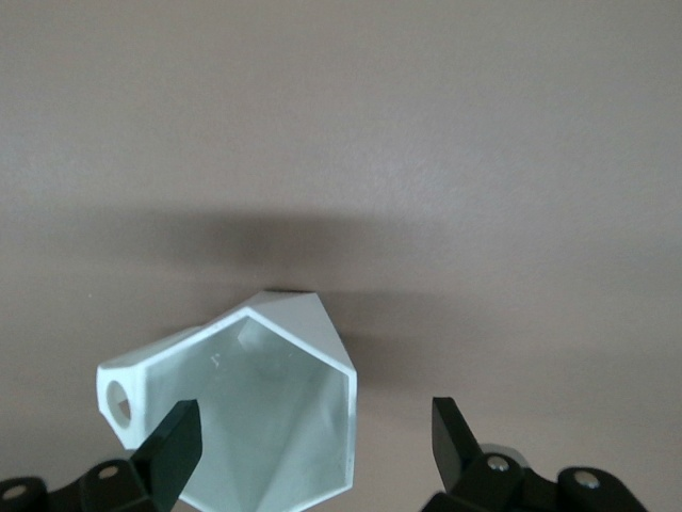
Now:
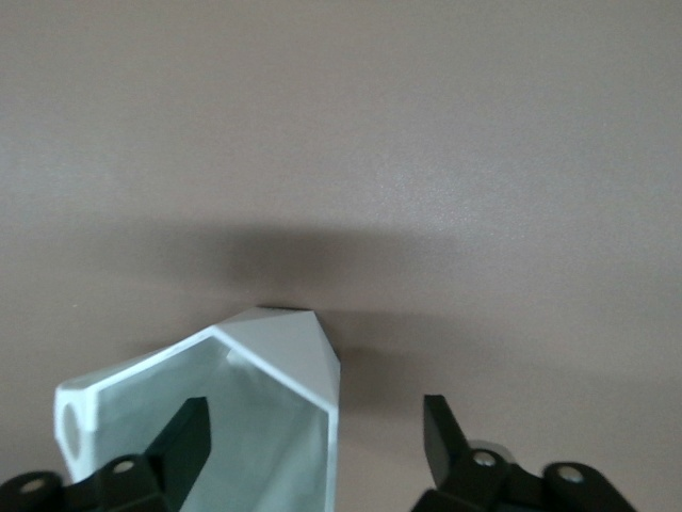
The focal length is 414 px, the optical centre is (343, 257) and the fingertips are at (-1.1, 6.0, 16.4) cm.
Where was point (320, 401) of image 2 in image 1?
[341, 366]
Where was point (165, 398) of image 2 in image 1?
[204, 373]
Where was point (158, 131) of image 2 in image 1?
[164, 128]
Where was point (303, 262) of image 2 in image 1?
[305, 249]
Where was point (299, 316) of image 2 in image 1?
[306, 297]
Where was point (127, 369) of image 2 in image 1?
[172, 347]
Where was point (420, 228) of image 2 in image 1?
[411, 215]
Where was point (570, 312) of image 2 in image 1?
[546, 286]
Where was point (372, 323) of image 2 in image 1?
[370, 302]
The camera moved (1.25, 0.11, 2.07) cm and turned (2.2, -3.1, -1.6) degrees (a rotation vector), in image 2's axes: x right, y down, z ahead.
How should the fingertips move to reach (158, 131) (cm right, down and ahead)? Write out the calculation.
Match in image 1: (164, 128)
Lens distortion: small
Without the rotation = (164, 128) rotated by (-2.2, 3.1, 1.6) degrees = (195, 143)
Shift in x = 195 - 158 = 37 px
Pixels from centre = 195 - 343 = -148 px
Depth = (focal length * move right - pixels from centre * move ahead) / shift = (414 * 1.25 - (-148) * 2.07) / 37 = (517.5 - (-306.36)) / 37 = 823.86 / 37 = 22.3 cm
Right of the camera = (x - centre x) * depth / focal length = (158 - 343) * 22.3 / 414 = -10.0 cm
Down from the camera = (y - centre y) * depth / focal length = (131 - 257) * 22.3 / 414 = -6.8 cm
From the fingertips = (right, down, depth) - fingertips = (-10.0, -6.8, 22.3) - (-1.1, 6.0, 16.4) = (-8.9, -12.8, 5.9) cm
Would closing now pinch that exact spot? no
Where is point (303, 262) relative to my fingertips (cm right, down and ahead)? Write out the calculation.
Match in image 1: (305, 249)
Lens distortion: small
Without the rotation = (305, 249) rotated by (-2.2, 3.1, 1.6) degrees = (328, 264)
Shift in x = 328 - 303 = 25 px
Pixels from centre = 328 - 343 = -15 px
Depth = (focal length * move right - pixels from centre * move ahead) / shift = (414 * 1.25 - (-15) * 2.07) / 25 = (517.5 - (-31.05)) / 25 = 548.55 / 25 = 21.9 cm
Right of the camera = (x - centre x) * depth / focal length = (303 - 343) * 21.9 / 414 = -2.1 cm
Down from the camera = (y - centre y) * depth / focal length = (262 - 257) * 21.9 / 414 = 0.3 cm
From the fingertips = (right, down, depth) - fingertips = (-2.1, 0.3, 21.9) - (-1.1, 6.0, 16.4) = (-1.0, -5.7, 5.5) cm
Would closing now pinch that exact spot? no
